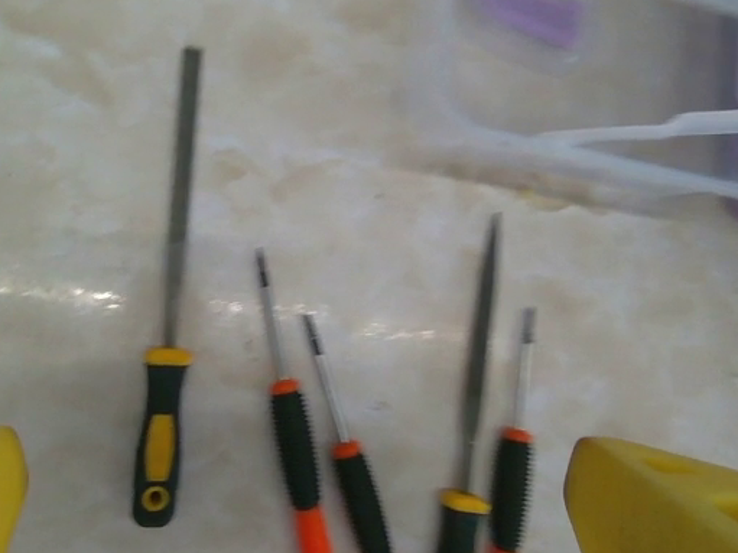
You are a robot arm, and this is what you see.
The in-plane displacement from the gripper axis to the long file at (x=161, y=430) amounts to 2 inches left and 3 inches down.
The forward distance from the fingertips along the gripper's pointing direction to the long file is 3 inches.
